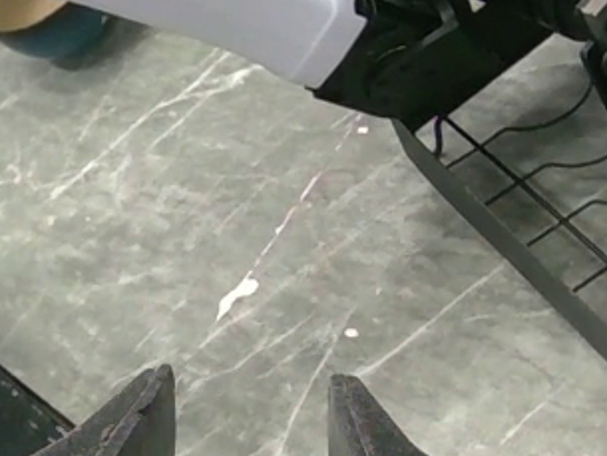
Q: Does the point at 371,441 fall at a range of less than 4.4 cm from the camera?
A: No.
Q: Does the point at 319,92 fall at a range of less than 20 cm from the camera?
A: No.
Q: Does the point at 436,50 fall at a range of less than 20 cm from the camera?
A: No.
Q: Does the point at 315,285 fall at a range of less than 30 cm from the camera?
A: No.
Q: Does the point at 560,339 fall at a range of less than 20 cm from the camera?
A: No.
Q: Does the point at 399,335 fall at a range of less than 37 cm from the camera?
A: No.
